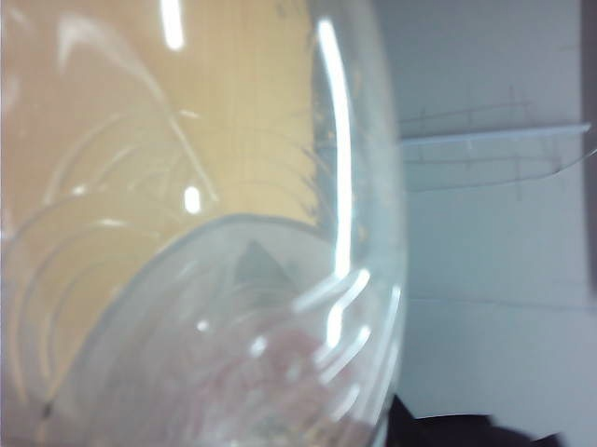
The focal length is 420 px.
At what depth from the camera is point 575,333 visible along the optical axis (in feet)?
4.820

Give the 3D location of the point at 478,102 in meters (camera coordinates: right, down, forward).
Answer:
(0.633, -0.434, 1.548)

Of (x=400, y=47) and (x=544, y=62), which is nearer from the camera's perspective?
(x=544, y=62)

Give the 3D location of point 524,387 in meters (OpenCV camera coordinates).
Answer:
(0.787, 0.592, 1.519)

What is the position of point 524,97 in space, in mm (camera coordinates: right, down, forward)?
(777, -440, 1500)

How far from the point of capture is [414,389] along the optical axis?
1629mm

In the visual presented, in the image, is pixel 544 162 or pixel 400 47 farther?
pixel 400 47

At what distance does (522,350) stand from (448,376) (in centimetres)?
27.9

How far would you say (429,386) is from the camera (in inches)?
63.53

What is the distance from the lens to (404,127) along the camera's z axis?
5.344ft

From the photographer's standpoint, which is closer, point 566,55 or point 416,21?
point 566,55

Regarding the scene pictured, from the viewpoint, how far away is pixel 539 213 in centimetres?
149.8

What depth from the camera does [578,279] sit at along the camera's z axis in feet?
4.798

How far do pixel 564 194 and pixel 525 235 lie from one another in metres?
0.187

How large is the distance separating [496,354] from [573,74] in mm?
1011

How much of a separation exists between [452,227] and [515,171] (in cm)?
28.9

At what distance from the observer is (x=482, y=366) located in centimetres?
156.0

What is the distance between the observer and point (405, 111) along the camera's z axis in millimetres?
1627

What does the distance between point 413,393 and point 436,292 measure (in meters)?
0.398

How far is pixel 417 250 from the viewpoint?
1.621 meters

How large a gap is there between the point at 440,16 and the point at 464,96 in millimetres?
311
